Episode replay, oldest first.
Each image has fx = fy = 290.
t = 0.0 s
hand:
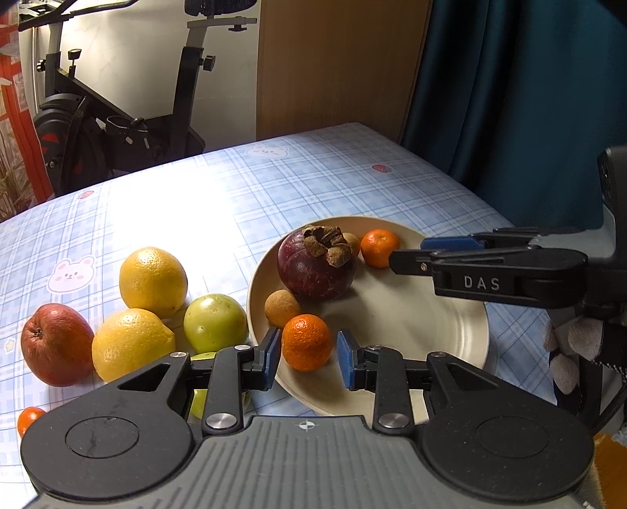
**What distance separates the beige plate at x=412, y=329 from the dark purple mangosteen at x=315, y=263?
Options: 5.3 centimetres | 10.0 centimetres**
10.0 centimetres

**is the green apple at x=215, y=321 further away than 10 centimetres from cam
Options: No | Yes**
Yes

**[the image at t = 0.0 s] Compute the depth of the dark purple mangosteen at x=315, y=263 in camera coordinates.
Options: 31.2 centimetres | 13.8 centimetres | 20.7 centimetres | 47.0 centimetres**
20.7 centimetres

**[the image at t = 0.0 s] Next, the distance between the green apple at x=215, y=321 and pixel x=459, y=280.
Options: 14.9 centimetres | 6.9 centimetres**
14.9 centimetres

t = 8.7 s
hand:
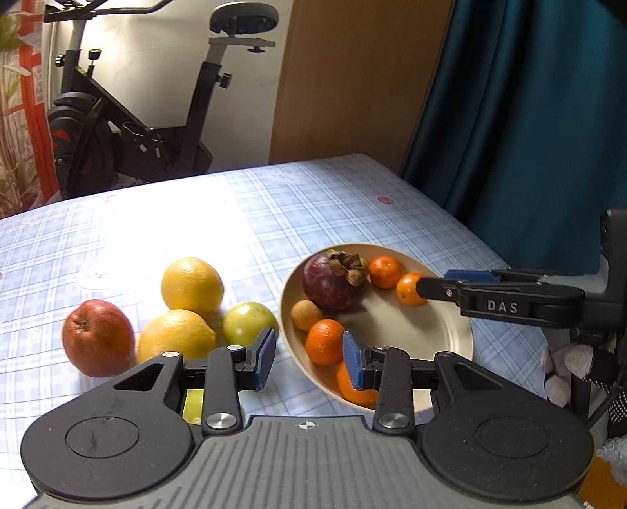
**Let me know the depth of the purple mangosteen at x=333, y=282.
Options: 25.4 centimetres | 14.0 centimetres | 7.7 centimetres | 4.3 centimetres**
25.4 centimetres

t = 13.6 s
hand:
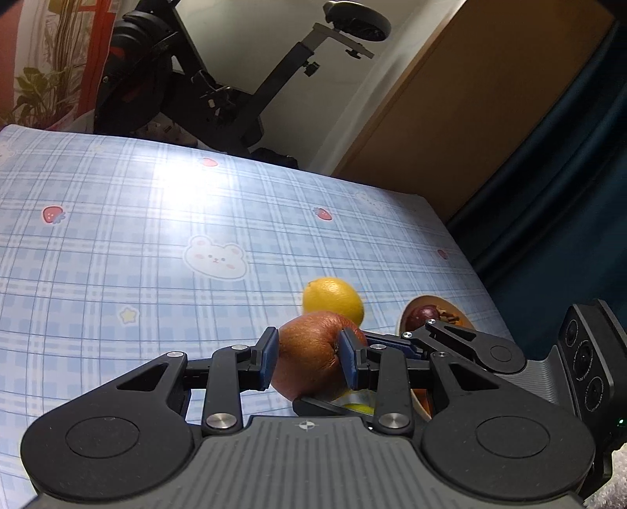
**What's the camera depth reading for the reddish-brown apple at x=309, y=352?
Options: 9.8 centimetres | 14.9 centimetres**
14.9 centimetres

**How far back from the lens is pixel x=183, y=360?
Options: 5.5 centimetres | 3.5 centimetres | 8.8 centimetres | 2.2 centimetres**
8.8 centimetres

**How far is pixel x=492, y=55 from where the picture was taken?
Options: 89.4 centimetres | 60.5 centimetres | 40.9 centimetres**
40.9 centimetres

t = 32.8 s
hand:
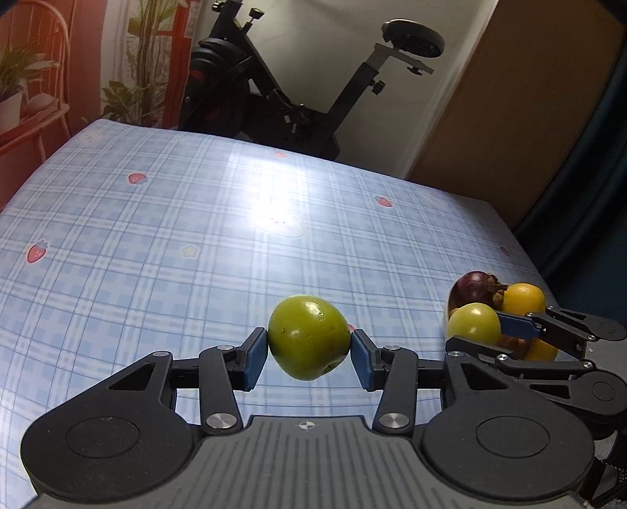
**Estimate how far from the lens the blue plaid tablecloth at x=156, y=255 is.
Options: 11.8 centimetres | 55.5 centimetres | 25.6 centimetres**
25.6 centimetres

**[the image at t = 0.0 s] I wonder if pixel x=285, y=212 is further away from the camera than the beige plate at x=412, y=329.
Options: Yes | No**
Yes

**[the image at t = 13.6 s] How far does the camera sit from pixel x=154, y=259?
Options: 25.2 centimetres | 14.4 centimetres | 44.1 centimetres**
25.2 centimetres

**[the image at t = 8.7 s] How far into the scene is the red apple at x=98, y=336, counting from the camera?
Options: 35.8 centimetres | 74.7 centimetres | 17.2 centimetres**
17.2 centimetres

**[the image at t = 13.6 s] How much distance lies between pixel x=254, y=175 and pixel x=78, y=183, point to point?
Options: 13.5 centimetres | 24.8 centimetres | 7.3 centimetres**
24.8 centimetres

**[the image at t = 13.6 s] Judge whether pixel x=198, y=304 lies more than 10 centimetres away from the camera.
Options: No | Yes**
Yes

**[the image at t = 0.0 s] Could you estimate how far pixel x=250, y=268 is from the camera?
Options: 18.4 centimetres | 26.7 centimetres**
26.7 centimetres

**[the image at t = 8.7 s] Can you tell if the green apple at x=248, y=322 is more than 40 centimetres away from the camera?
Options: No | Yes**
No

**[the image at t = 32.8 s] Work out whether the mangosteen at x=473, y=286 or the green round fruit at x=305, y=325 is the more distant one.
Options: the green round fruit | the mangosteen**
the mangosteen

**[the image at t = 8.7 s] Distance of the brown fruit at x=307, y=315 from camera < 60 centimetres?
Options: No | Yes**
Yes

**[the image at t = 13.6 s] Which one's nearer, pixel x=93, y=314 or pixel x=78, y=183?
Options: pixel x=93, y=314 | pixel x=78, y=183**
pixel x=93, y=314

